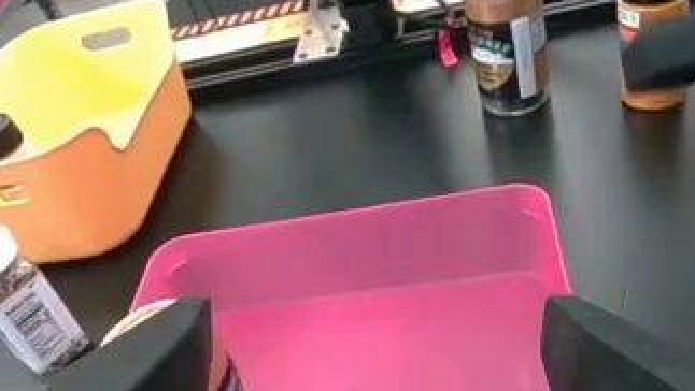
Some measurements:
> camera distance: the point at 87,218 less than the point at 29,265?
no
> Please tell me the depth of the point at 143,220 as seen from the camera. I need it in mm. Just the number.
598
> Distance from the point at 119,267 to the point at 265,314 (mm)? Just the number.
160
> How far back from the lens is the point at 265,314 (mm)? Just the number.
481
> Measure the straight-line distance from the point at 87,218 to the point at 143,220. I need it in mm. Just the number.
56
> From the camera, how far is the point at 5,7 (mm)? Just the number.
3066
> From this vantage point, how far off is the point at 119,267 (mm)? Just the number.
568
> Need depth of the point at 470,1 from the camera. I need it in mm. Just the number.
547
